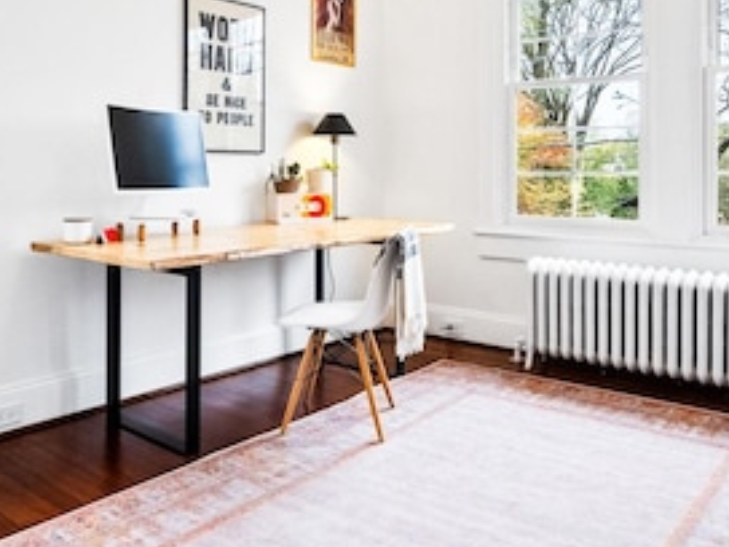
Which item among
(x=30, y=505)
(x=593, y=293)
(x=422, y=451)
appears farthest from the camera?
(x=593, y=293)

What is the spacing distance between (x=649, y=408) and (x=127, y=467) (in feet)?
7.56

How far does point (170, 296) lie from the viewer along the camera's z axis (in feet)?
12.1

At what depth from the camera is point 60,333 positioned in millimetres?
3264

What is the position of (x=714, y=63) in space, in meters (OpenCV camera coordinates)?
(1.79, -1.09, 3.73)

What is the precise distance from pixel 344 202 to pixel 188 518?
8.82 ft

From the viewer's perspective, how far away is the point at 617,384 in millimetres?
3919

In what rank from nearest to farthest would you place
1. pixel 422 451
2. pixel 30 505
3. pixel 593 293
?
pixel 30 505 → pixel 422 451 → pixel 593 293

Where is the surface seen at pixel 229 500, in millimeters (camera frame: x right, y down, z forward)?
(-458, 742, 2565)

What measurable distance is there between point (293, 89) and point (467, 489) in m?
2.59

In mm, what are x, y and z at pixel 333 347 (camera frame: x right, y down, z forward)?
(-194, 421, 4532)

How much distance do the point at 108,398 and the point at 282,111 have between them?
75.0 inches

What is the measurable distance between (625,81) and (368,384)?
228cm

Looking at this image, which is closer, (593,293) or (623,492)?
(623,492)

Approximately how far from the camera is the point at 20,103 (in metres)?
3.01

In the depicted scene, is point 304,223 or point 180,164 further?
point 304,223

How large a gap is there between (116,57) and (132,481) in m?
1.88

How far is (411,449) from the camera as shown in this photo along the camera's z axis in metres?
3.01

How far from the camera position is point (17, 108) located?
300cm

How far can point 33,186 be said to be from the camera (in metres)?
3.10

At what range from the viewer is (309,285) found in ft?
14.7

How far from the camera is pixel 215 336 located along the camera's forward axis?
3.97 metres

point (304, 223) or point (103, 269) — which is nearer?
point (103, 269)
